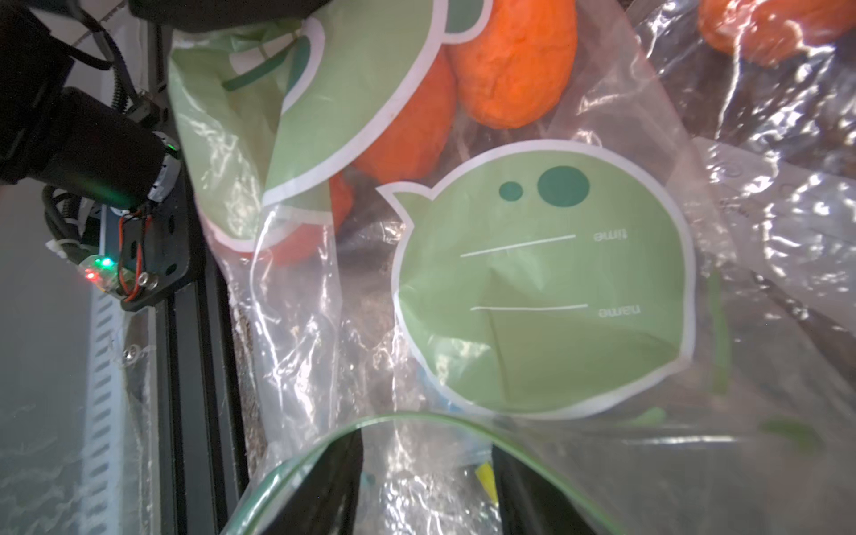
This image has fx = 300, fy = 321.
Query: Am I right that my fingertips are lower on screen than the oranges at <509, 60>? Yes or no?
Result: yes
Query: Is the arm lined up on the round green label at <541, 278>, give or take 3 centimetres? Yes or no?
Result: no
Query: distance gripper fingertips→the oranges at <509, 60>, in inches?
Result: ~5.2 inches
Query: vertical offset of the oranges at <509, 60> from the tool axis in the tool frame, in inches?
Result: up by 4.0 inches
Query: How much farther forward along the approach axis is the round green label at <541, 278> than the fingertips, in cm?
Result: ~2.1 centimetres
